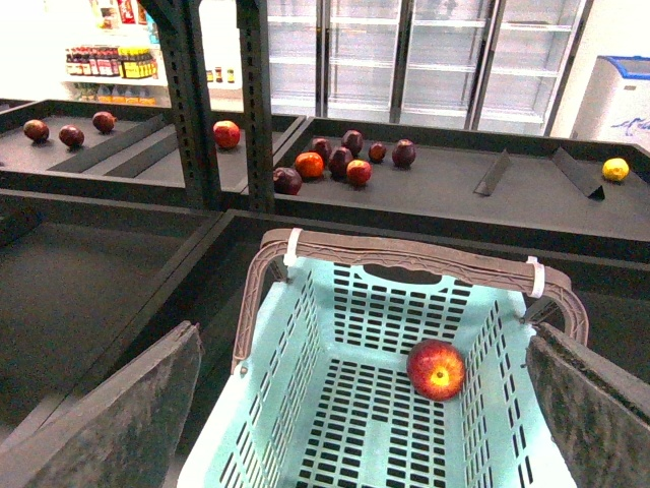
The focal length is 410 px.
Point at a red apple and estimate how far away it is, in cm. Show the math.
Pixel: (437, 368)
Edge pixels: (436, 340), (436, 401)
Span in the image = 401 - 340 = 61 px
Actual span ≈ 8.0 cm
Depth = focal length * actual span / span in the image = 410 * 8.0 / 61 = 53.8 cm
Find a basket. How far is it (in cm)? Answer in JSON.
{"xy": [305, 407], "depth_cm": 54.1}
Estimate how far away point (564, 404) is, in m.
0.086
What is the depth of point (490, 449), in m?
0.421
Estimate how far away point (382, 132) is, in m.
1.540
